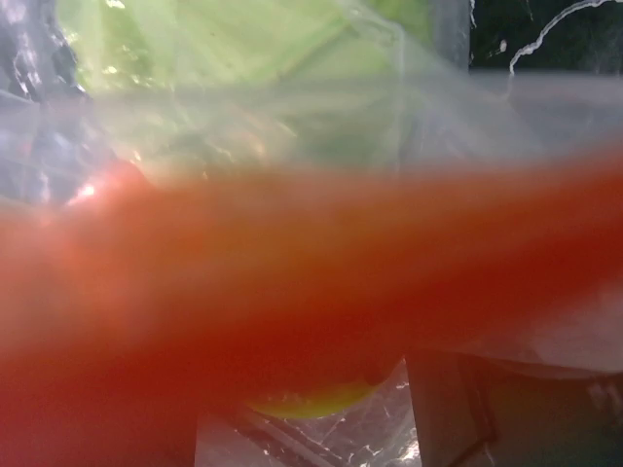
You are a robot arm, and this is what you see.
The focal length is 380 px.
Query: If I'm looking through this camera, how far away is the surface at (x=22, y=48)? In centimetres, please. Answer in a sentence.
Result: The distance from the camera to the surface at (x=22, y=48) is 20.8 cm.
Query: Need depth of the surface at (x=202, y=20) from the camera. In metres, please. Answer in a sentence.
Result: The surface at (x=202, y=20) is at a depth of 0.160 m.
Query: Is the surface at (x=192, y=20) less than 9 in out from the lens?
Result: yes
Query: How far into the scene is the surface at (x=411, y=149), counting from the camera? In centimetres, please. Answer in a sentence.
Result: Seen from the camera, the surface at (x=411, y=149) lies at a depth of 14.4 cm.
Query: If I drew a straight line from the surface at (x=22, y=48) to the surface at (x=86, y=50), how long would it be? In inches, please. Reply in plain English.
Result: Straight-line distance, the surface at (x=22, y=48) to the surface at (x=86, y=50): 1.9 in.
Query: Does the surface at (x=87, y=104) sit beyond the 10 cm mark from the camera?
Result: yes
